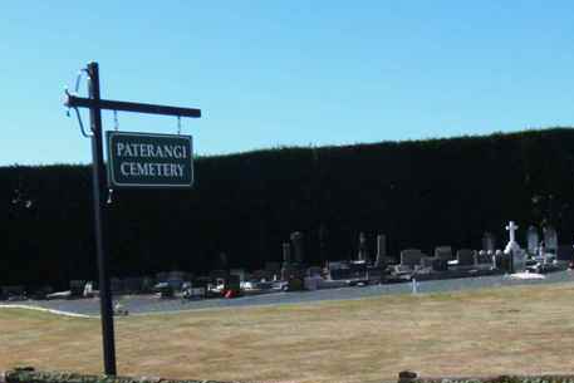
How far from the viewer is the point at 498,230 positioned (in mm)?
46217

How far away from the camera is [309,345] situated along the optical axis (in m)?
16.3

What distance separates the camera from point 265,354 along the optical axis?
15.5 meters

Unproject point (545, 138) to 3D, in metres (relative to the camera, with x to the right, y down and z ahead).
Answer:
(13.09, -2.63, 45.90)

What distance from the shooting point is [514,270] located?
32.7m

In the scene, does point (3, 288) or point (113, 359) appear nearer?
point (113, 359)

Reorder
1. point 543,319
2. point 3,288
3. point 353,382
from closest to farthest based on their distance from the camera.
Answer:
point 353,382 → point 543,319 → point 3,288

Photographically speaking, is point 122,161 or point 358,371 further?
point 358,371

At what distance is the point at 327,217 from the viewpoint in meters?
47.1

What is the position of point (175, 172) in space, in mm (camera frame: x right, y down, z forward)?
(-1013, -165, 8196)

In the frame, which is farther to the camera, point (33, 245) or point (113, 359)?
point (33, 245)

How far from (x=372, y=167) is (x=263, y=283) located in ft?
48.4

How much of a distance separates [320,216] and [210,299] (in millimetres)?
16393

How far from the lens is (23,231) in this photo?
1831 inches

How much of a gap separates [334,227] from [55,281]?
14642 millimetres

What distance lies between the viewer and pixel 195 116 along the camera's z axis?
28.3 feet

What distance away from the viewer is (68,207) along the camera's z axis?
4669cm

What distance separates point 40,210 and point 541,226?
25.7 meters

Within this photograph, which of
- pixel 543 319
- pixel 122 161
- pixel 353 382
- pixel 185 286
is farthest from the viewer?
pixel 185 286

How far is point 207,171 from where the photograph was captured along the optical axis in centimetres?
4697

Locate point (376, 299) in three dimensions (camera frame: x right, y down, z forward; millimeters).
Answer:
(2580, 3131, 25893)

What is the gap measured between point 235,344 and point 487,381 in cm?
1264

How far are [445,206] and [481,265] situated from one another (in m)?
13.0
